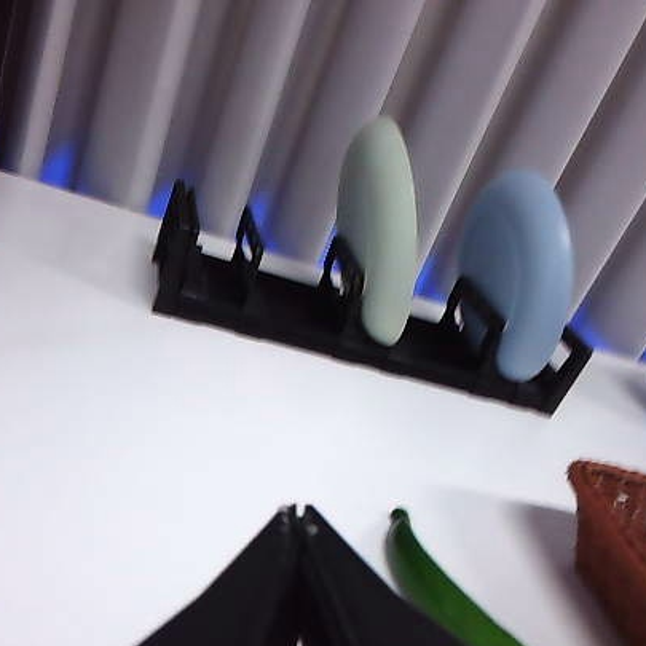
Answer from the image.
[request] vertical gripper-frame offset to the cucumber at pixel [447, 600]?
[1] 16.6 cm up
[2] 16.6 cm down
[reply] [2] 16.6 cm down
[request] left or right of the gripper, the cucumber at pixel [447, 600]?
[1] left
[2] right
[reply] [2] right
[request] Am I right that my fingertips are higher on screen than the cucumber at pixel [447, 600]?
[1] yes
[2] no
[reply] [1] yes
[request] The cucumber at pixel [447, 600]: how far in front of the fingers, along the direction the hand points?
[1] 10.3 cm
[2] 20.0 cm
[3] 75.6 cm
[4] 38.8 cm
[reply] [2] 20.0 cm
